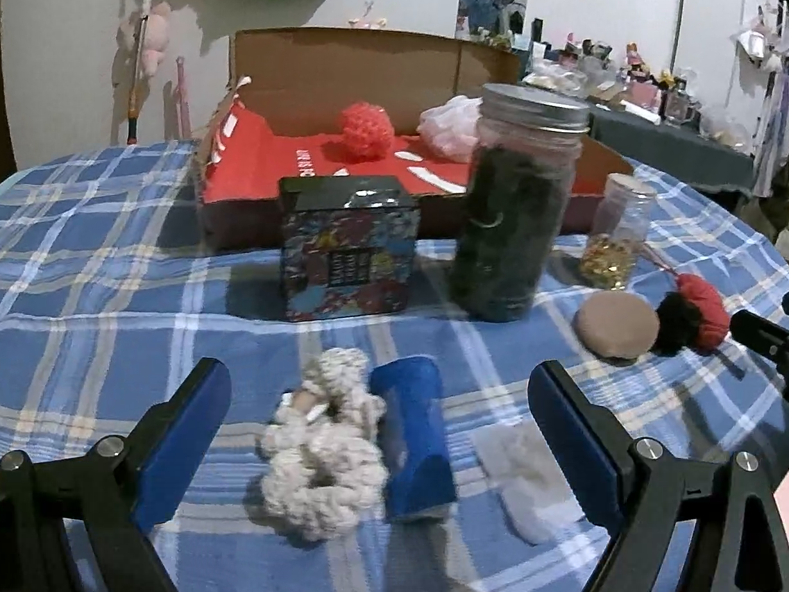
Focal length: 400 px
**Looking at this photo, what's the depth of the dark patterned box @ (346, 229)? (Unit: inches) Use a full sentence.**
The depth of the dark patterned box @ (346, 229) is 7.3 in.

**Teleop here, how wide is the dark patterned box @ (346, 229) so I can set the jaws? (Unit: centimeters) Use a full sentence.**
The width of the dark patterned box @ (346, 229) is 6.6 cm.

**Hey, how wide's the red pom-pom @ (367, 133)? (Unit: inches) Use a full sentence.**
Width-wise, the red pom-pom @ (367, 133) comes in at 2.1 in.

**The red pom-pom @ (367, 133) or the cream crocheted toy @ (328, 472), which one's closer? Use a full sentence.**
Of the cream crocheted toy @ (328, 472) and the red pom-pom @ (367, 133), the lower depth value goes to the cream crocheted toy.

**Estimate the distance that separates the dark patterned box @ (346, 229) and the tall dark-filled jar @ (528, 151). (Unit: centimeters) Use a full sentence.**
The tall dark-filled jar @ (528, 151) lies at a distance from the dark patterned box @ (346, 229) of about 9.3 cm.

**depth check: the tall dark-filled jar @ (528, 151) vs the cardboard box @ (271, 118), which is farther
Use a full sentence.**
Of the tall dark-filled jar @ (528, 151) and the cardboard box @ (271, 118), the more distant from the viewpoint is the cardboard box.

